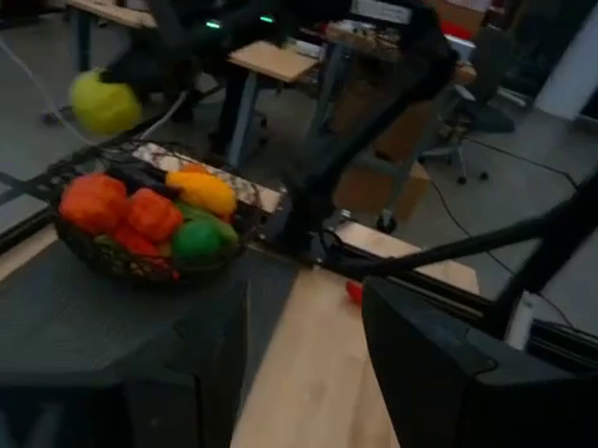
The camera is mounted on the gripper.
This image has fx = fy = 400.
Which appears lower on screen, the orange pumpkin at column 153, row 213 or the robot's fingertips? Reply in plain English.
In the 2D image, the robot's fingertips appear lower than the orange pumpkin at column 153, row 213.
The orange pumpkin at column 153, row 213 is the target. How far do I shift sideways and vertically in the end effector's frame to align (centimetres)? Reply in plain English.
To line the gripper up with the orange pumpkin at column 153, row 213 in its own frame, it should move 16.7 cm left and 10.5 cm down.
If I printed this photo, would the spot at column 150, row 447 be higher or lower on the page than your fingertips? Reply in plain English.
The spot at column 150, row 447 is lower in the photo.
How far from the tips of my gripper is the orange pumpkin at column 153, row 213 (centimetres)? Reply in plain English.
From the end effector fingertips to the orange pumpkin at column 153, row 213 it is 44.5 cm.
